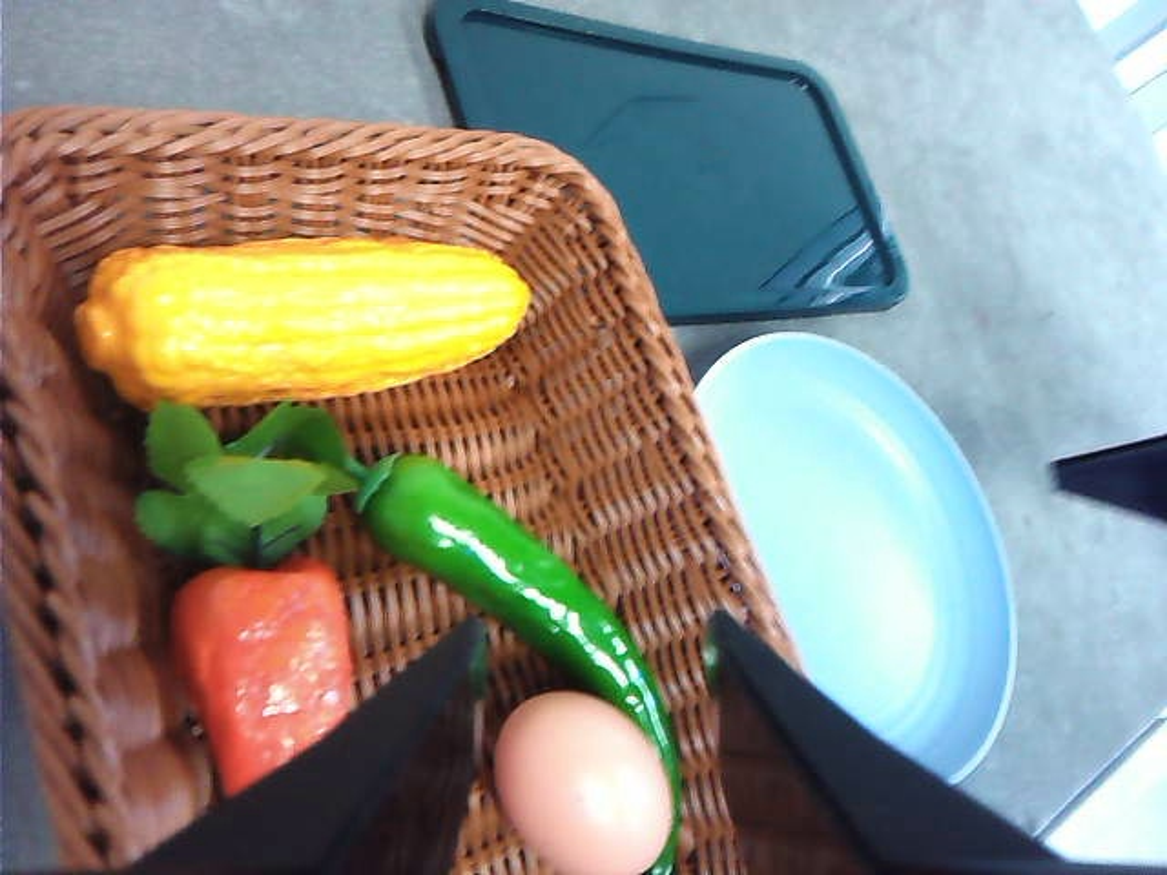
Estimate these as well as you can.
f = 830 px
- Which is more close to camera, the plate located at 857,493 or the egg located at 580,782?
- the egg
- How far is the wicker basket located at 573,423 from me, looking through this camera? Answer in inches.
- 11.9 inches
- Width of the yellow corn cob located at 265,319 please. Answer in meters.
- 0.045 meters
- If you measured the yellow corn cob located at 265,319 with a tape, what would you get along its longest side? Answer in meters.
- 0.131 meters
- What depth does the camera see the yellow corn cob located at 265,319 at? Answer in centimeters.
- 21.8 centimeters
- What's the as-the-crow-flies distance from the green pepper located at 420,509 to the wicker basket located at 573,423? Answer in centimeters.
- 7.9 centimeters
